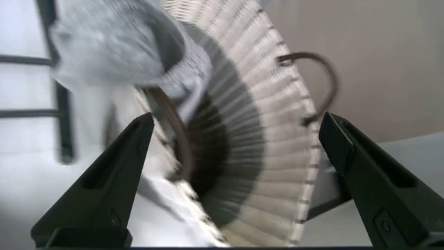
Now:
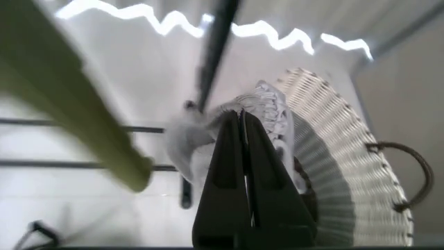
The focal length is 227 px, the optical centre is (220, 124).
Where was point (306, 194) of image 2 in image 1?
[213, 130]
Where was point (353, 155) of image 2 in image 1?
[264, 74]
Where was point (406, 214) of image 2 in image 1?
[311, 128]
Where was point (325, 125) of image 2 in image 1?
[234, 41]
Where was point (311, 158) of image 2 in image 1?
[221, 86]
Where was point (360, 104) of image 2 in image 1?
hidden
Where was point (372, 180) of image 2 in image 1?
[282, 99]
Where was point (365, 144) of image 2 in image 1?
[278, 58]
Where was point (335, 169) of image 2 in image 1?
[245, 95]
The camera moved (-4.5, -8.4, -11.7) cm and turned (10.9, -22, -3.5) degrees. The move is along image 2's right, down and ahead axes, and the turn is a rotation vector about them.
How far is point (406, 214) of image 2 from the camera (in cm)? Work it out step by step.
In image 1: (311, 128)
Lens distortion: small
Corrected for the turn = (311, 128) rotated by (-10.9, 22, 3.5) degrees = (441, 191)
Shift in x = 441 − 406 = 35 px
Pixels from centre = 441 − 220 = 221 px
Depth = (focal length × move right − pixels from centre × move ahead) ÷ shift = (227 × (-4.5) − 221 × (-11.7)) ÷ 35 = (-1021.5 − (-2585.7)) ÷ 35 = 1564.2 ÷ 35 = 44.7 cm
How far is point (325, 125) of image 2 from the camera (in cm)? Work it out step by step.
In image 1: (234, 41)
Lens distortion: small
Corrected for the turn = (234, 41) rotated by (-10.9, 22, 3.5) degrees = (330, 85)
Shift in y = 85 − 125 = -40 px
Pixels from centre = 85 − 124 = -39 px
Depth = (focal length × move down − pixels from centre × move ahead) ÷ shift = (227 × (-8.4) − (-39) × (-11.7)) ÷ (-40) = (-1906.8 − 456.3) ÷ (-40) = -2363.1 ÷ (-40) = 59.1 cm
